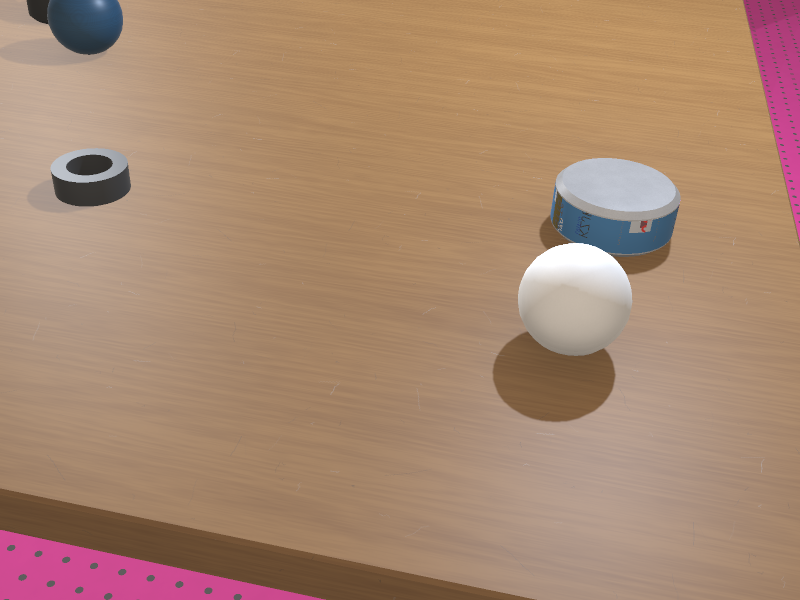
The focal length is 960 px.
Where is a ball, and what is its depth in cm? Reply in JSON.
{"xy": [575, 299], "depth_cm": 51.3}
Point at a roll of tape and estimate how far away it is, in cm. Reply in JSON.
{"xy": [91, 186], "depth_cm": 66.1}
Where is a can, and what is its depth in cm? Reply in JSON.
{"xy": [615, 206], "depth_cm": 62.9}
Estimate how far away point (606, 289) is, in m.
0.52
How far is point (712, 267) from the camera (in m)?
0.64
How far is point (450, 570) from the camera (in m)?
0.42
